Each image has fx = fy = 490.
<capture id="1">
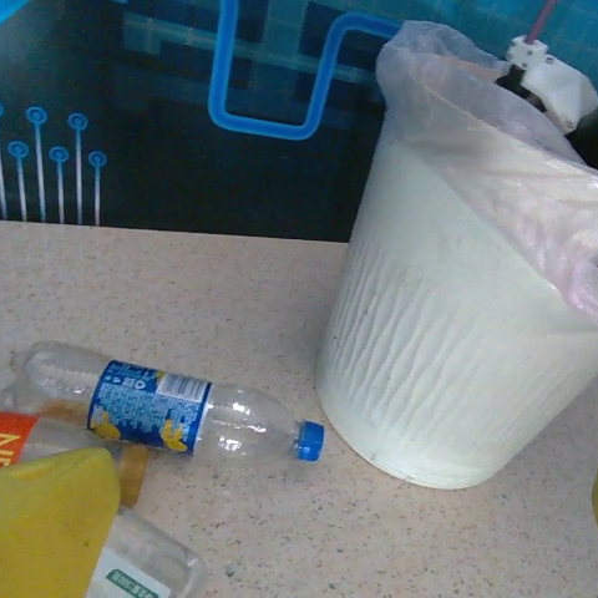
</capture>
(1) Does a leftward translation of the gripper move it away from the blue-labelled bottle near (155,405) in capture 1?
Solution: no
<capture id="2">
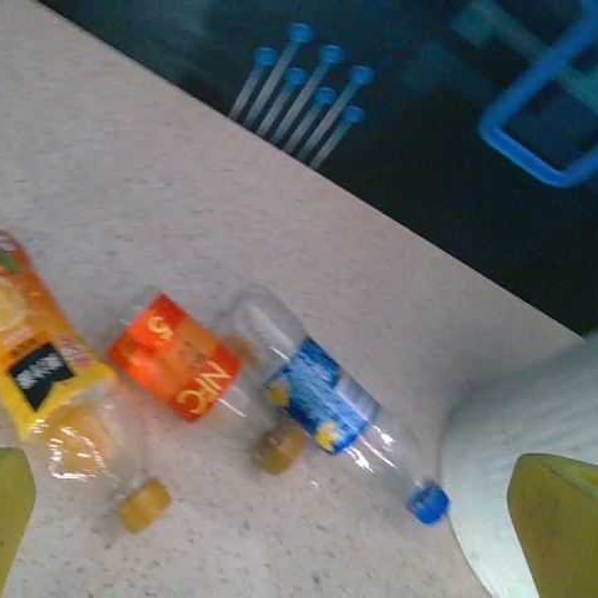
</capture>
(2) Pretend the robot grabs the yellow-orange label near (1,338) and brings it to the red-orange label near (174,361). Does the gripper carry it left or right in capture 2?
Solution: right
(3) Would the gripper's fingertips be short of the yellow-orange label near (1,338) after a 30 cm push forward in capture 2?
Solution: no
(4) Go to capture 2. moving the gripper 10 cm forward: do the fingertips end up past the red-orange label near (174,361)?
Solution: no
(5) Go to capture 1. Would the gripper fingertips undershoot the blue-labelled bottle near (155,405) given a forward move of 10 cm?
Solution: yes
